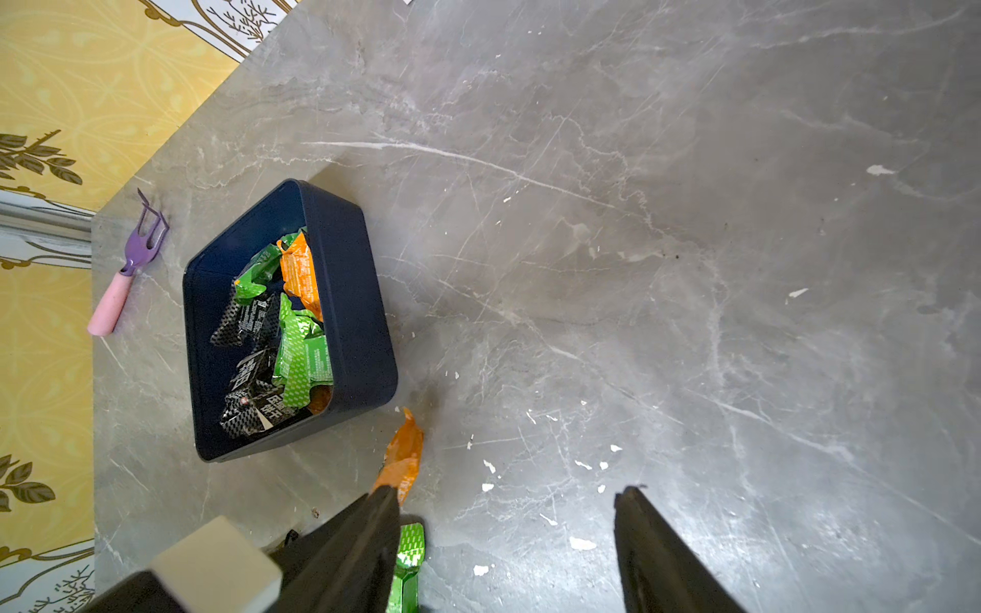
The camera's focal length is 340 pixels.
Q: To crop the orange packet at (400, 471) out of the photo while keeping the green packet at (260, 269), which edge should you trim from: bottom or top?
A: bottom
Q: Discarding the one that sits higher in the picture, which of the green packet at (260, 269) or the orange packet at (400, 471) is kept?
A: the orange packet
